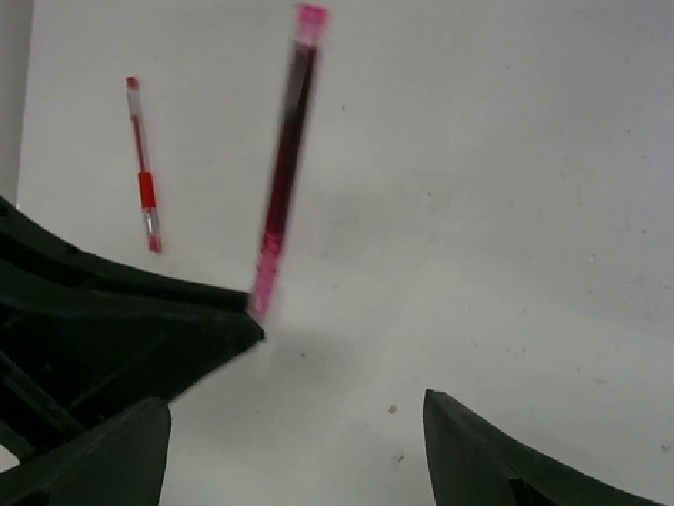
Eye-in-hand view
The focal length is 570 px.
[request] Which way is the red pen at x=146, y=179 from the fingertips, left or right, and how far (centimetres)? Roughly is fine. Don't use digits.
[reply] Left thirteen centimetres
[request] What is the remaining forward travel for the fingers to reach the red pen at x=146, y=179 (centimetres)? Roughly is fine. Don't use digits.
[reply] Thirty centimetres
